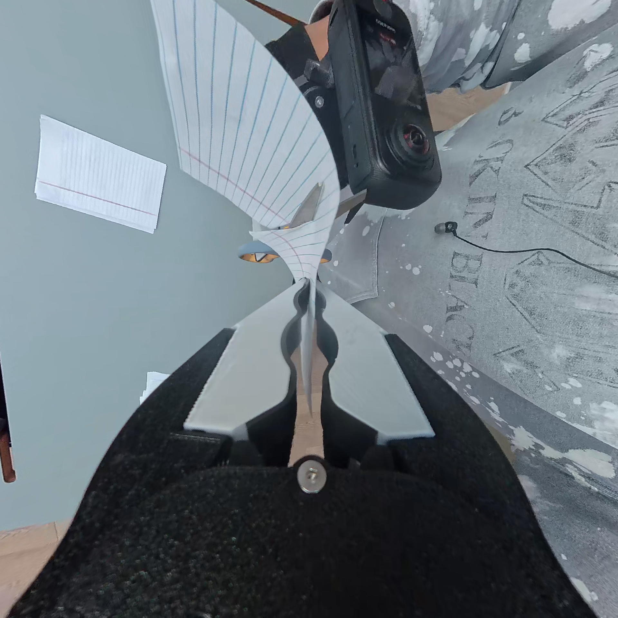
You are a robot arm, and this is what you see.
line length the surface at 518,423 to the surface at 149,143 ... 71 cm
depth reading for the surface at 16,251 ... 47 cm
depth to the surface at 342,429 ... 7 cm
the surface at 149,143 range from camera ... 49 cm
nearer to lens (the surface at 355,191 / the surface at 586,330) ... the surface at 355,191
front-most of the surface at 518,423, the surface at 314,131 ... the surface at 314,131
